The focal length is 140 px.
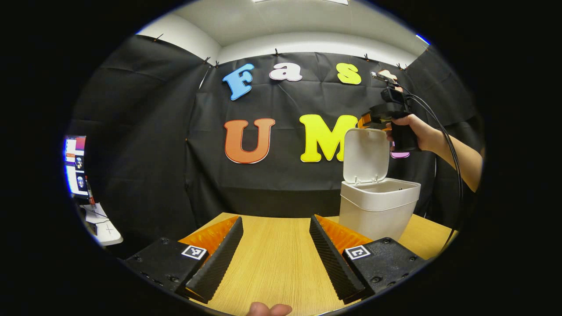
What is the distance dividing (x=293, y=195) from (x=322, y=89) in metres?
0.73

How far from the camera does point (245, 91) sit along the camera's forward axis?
2.547 feet

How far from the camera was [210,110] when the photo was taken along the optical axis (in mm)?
768

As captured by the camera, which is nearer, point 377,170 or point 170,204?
point 377,170

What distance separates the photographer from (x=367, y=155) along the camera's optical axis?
404mm

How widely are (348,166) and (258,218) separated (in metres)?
0.53

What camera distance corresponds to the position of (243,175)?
0.75 metres

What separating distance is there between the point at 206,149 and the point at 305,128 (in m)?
0.59

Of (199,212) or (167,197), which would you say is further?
(199,212)

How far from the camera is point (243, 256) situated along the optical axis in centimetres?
34.3

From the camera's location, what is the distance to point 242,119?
0.78 meters

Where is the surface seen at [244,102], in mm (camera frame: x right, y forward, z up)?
(-219, 779, 411)

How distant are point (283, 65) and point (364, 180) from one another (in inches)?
36.31

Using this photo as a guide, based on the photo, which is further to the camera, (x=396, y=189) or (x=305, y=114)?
(x=305, y=114)

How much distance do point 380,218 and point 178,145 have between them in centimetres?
94.6

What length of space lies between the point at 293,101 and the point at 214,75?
0.66 meters

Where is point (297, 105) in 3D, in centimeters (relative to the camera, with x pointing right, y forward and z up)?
(10.4, 75.3, 36.0)

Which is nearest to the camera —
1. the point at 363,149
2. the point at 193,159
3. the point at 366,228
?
the point at 366,228

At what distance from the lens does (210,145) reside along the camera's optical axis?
0.76m

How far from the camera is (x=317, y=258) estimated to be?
0.33 meters

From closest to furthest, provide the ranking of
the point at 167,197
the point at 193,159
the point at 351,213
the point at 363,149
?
1. the point at 351,213
2. the point at 363,149
3. the point at 167,197
4. the point at 193,159

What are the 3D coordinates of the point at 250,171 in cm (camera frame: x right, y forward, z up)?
(-15.7, 74.6, -6.9)

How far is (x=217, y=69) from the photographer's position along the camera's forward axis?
78.6 centimetres
